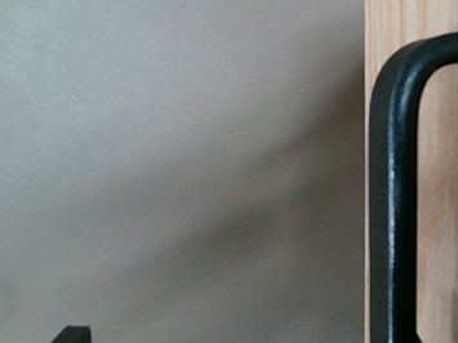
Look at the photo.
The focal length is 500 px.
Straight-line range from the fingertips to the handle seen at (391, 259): 7.2cm.
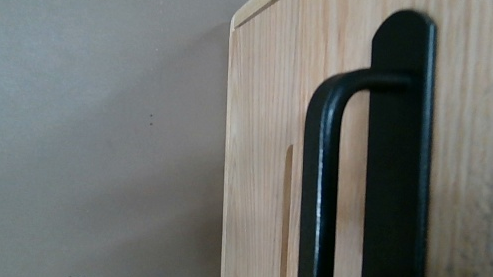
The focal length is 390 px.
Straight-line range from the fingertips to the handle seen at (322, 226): 6.9cm.
